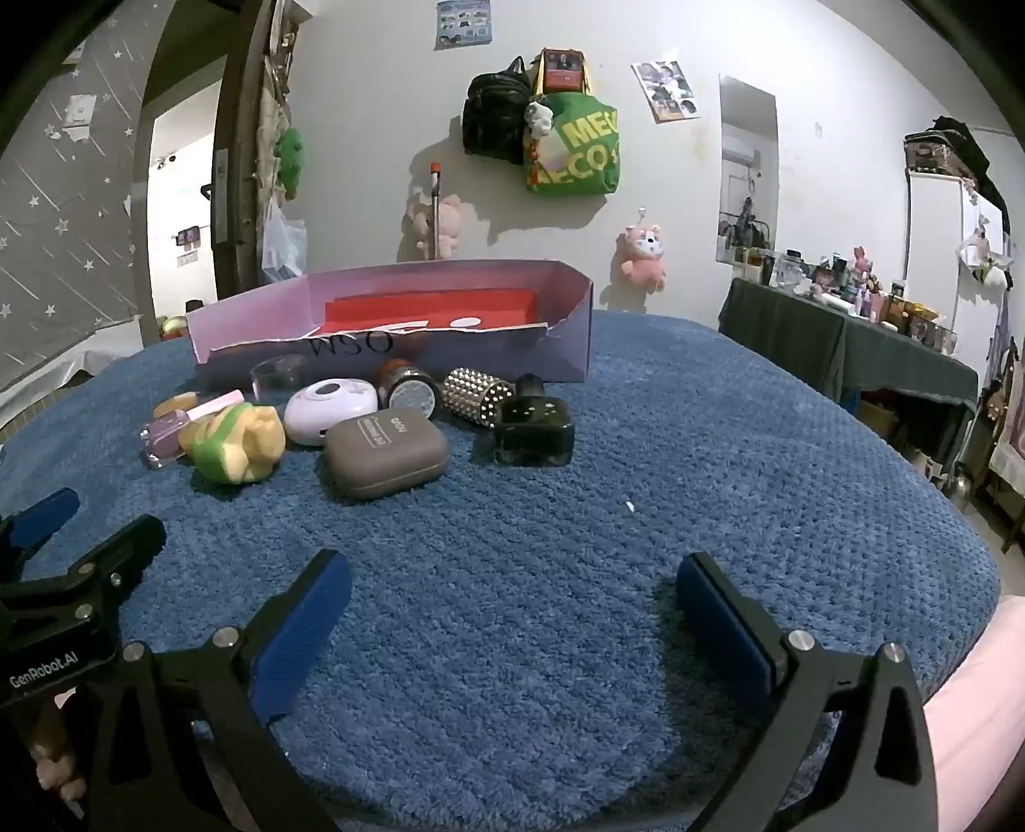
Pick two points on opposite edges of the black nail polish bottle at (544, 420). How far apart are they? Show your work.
Real size ≈ 3.2 cm
Endpoints: (495, 420), (572, 420)
Apparent size = 572 − 495 = 77 px
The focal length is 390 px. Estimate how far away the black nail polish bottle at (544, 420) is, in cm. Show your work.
Distance from the camera = focal length × real size / apparent size = 390 × 3.2 / 77 = 16.2 cm
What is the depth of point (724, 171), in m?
1.11
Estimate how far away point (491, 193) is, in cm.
120.4
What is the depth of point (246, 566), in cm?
10.9
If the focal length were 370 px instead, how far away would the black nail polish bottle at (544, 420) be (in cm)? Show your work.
Distance from the camera = focal length × real size / apparent size = 370 × 3.2 / 77 = 15.4 cm
